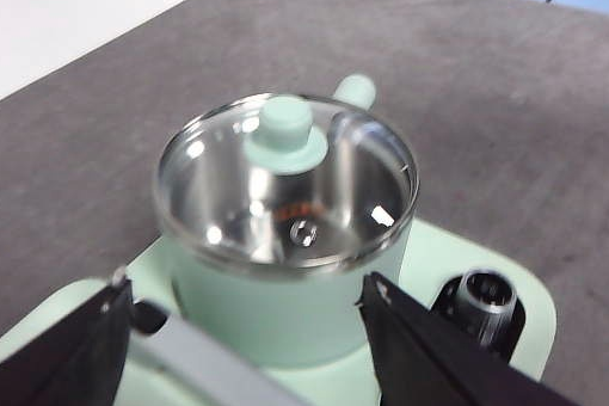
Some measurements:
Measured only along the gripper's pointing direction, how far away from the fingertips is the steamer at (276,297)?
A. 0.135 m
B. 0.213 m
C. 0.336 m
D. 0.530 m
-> A. 0.135 m
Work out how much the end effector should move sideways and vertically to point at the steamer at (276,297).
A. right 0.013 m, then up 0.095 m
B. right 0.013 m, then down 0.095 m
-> B. right 0.013 m, then down 0.095 m
